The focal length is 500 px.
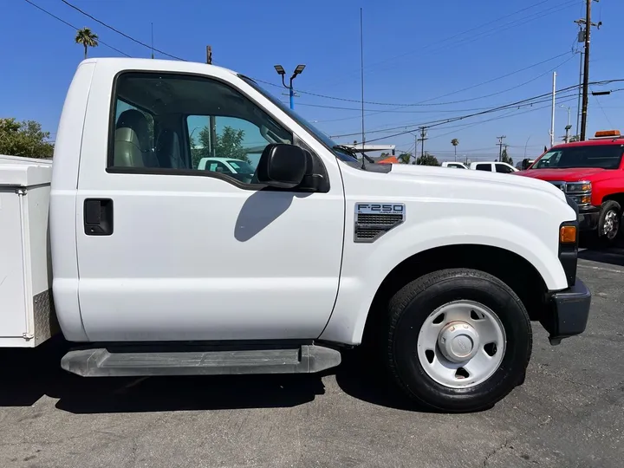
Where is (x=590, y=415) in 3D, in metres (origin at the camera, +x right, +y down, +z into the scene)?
(1.70, 1.11, 3.06)

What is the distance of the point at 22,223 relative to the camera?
8.65ft

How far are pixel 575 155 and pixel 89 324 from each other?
9.80 meters

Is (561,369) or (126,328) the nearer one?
(126,328)

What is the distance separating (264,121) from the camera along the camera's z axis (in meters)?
2.89

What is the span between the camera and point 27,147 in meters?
21.2

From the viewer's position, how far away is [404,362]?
2959 mm

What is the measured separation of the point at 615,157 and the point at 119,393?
940 centimetres

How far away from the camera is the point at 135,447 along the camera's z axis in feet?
8.96

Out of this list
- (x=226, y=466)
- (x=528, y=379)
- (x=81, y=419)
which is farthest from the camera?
(x=528, y=379)

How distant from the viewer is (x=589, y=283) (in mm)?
6324

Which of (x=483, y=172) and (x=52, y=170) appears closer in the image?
(x=52, y=170)

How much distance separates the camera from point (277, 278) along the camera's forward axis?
2805mm

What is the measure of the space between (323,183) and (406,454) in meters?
1.52

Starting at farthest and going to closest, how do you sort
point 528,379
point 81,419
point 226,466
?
point 528,379
point 81,419
point 226,466

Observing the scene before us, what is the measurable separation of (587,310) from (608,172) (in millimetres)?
6998

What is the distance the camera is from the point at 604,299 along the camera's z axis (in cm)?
563

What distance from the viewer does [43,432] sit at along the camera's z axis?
114 inches

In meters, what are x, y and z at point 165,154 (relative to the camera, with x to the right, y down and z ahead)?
(-0.85, -0.46, 2.91)

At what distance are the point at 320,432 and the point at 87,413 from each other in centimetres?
146

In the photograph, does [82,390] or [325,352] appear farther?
[82,390]

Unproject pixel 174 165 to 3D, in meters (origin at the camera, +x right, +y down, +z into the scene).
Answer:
(-0.78, -0.39, 2.84)

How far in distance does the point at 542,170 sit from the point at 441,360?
766 cm
